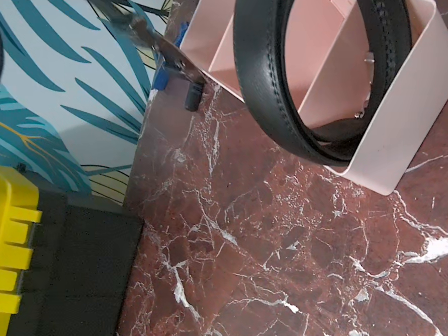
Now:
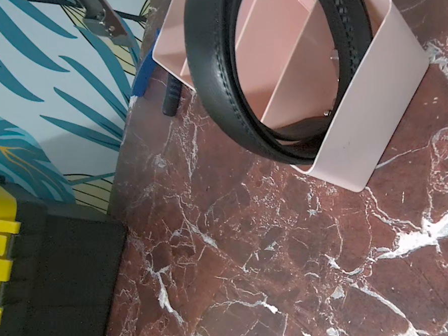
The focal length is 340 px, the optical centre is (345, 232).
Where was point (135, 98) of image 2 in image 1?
[155, 92]
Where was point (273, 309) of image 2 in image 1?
[294, 309]
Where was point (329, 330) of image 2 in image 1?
[352, 332]
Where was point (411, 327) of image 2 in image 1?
[438, 333]
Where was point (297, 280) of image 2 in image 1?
[320, 281]
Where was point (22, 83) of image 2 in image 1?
[44, 73]
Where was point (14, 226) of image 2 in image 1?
[36, 215]
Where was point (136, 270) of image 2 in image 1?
[152, 263]
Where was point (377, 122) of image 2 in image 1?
[411, 126]
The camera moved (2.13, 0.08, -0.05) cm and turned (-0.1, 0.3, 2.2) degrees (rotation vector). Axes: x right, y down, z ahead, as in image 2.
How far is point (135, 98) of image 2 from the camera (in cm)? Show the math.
Match in image 1: (155, 92)
Lens distortion: small, but non-square pixels can throw off triangulation
Depth by eye ≈ 55.6 cm
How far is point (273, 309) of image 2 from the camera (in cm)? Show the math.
Match in image 1: (294, 309)
Lens distortion: small, but non-square pixels can throw off triangulation
Depth by eye ≈ 33.4 cm
